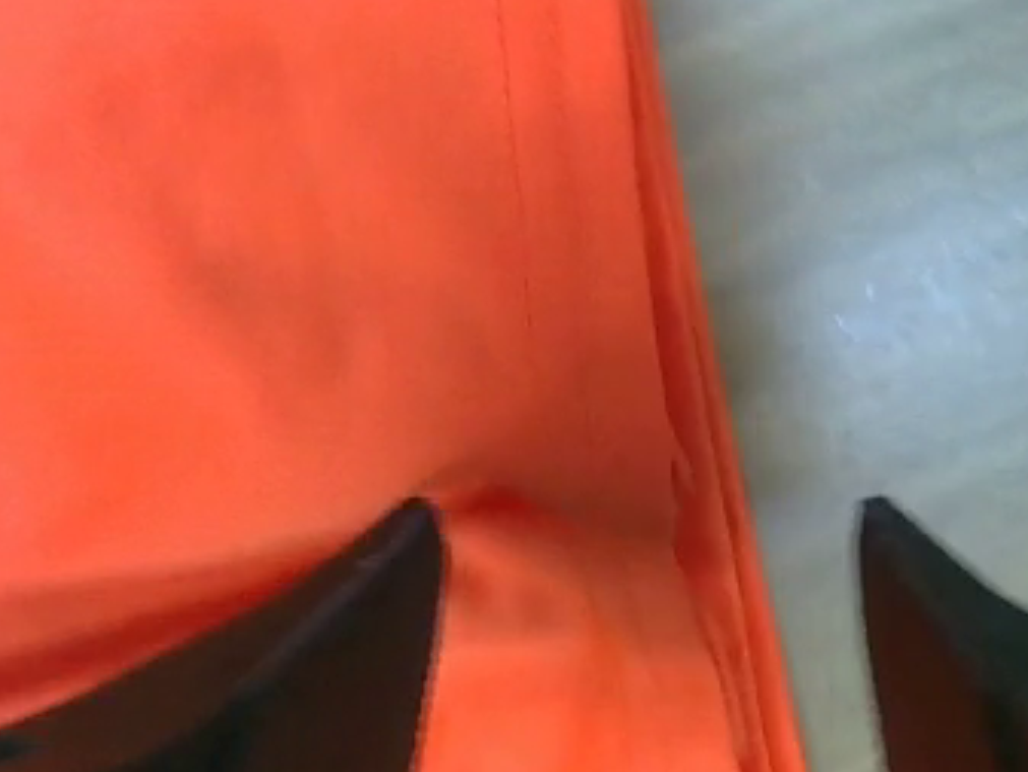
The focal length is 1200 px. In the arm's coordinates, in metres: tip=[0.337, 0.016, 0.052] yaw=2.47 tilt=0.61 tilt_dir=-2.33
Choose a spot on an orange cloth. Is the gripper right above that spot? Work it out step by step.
Orange cloth: at (199, 196)
Spot straight below the gripper: (639, 447)
Error right in the picture ≈ -0.060 m
Error up in the picture ≈ 0.039 m
Picture right, in the arm's axes = (cos(yaw), sin(yaw)) = (cos(2.47), sin(2.47)) = (-0.783, 0.622)
Picture up, in the arm's axes = (-sin(yaw), cos(yaw)) = (-0.622, -0.783)
Move = error right × picture right + error up × picture up = -0.060 × (-0.783, 0.622) + 0.039 × (-0.622, -0.783) = (0.023, -0.068) m
Goal = tip + move = (0.337, 0.016) + (0.023, -0.068) = (0.360, -0.052) m
Distance to move = √(0.023² + (-0.068)²) = 0.072 m
Lined up (within 0.02 m)? 0.072 ≥ 0.02, so no
